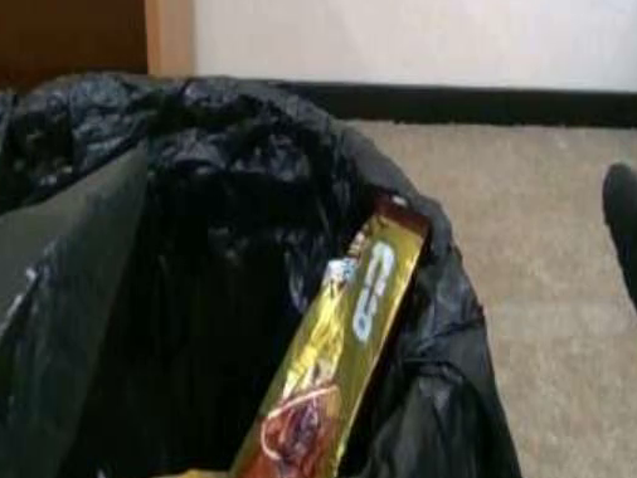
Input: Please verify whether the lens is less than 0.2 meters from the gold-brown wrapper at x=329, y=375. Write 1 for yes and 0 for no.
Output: 0
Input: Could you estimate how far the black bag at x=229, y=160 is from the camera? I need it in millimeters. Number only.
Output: 334
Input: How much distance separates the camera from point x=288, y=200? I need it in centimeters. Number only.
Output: 33.0
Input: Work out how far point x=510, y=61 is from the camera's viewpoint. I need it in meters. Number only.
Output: 0.946
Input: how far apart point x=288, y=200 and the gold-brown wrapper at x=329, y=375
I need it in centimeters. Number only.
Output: 8.4
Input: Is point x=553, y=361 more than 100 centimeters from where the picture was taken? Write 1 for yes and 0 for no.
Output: 0
